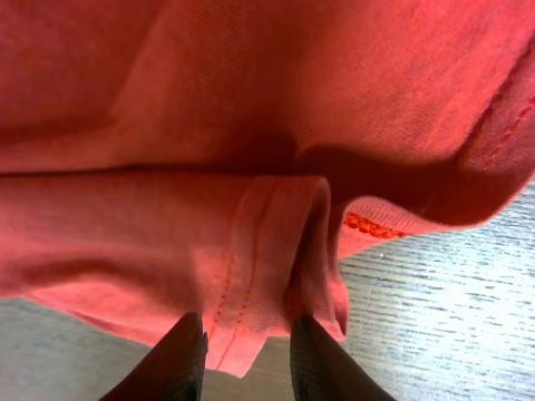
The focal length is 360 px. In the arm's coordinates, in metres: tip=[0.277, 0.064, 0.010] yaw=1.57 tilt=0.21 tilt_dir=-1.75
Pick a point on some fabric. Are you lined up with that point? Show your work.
Fabric: pixel (162, 150)
Spot straight below the gripper: (250, 318)
Gap right in the image ≈ -0.026 m
Gap up in the image ≈ 0.044 m
Image right, in the arm's axes = (cos(yaw), sin(yaw)) = (cos(1.57), sin(1.57)) = (0.001, 1.000)
Image up, in the arm's axes = (-sin(yaw), cos(yaw)) = (-1.000, 0.001)
Move = gap right × image right + gap up × image up = -0.026 × (0.001, 1.000) + 0.044 × (-1.000, 0.001) = (-0.044, -0.026) m
Target = tip + move = (0.277, 0.064) + (-0.044, -0.026) = (0.233, 0.038) m
Distance to move = √((-0.044)² + (-0.026)²) = 0.051 m
Lined up (within 0.02 m)? 0.051 ≥ 0.02, so no
